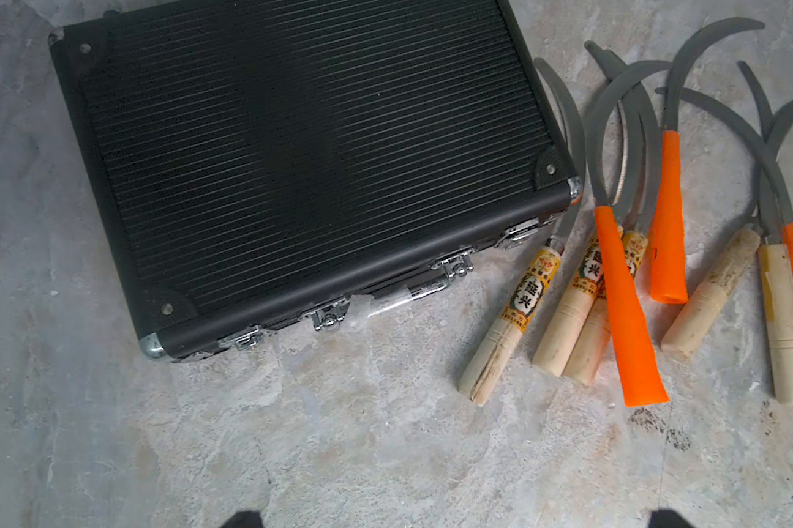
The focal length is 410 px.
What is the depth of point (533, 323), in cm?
33.5
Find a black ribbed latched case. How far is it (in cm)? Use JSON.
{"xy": [316, 127], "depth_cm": 26.8}
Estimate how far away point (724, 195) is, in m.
0.38
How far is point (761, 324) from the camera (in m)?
0.36
